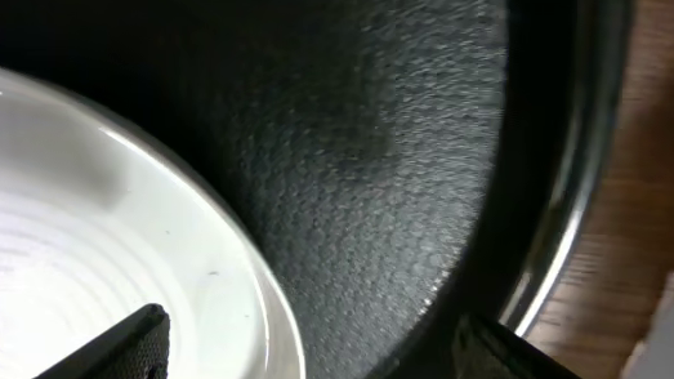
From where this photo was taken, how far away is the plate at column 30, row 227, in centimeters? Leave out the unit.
11.4
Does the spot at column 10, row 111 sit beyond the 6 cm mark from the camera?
Yes.
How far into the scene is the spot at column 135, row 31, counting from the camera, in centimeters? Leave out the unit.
9.7
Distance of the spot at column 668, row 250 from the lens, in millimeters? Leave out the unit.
141
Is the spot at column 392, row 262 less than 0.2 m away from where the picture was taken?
Yes.
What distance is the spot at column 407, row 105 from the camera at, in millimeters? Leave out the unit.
110
